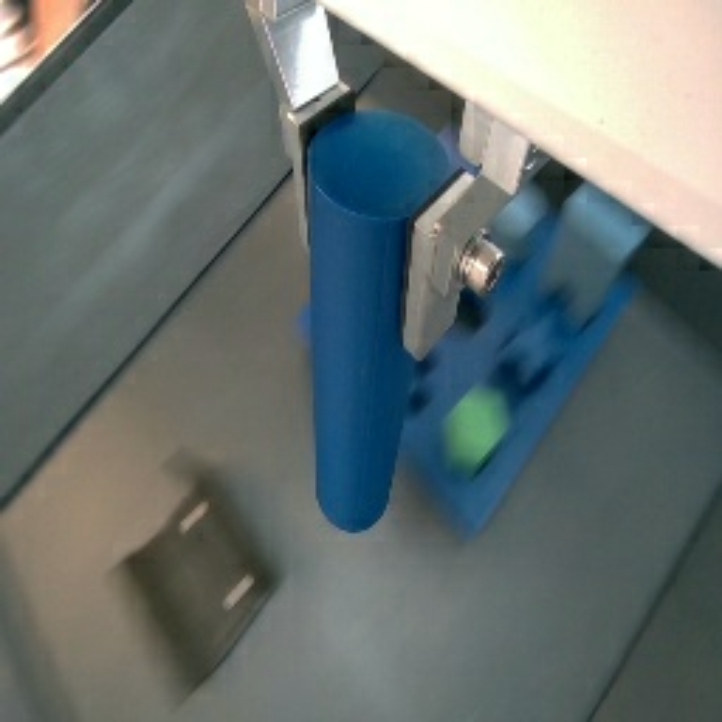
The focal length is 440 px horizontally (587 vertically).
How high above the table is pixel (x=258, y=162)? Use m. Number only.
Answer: 0.024
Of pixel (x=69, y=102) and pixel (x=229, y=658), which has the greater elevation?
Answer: pixel (x=69, y=102)
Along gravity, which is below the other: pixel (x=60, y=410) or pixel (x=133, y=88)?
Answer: pixel (x=60, y=410)
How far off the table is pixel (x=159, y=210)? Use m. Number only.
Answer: 0.054
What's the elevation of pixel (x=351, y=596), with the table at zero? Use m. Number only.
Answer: 0.000
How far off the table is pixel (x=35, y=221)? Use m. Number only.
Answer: 0.103
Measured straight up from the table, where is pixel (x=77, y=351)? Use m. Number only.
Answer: 0.034
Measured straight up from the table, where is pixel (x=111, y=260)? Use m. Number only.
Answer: 0.056
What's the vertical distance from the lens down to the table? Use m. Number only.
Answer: 0.447
